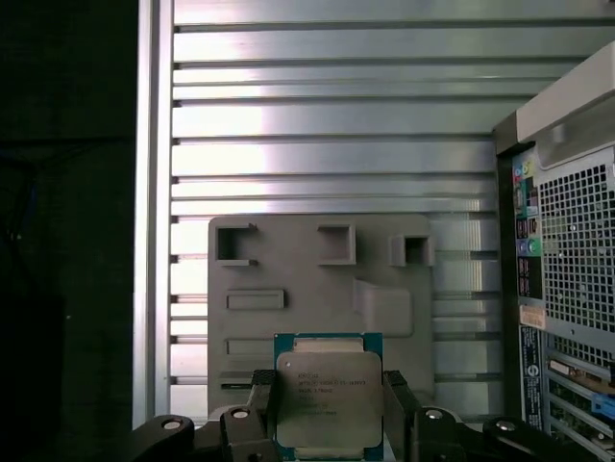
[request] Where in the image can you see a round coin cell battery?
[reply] Not visible
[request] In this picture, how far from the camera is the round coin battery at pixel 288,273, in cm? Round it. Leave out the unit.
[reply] Not visible
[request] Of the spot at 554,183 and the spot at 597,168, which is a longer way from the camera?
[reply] spot at 554,183
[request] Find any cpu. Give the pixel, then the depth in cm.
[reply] 328,395, 15 cm
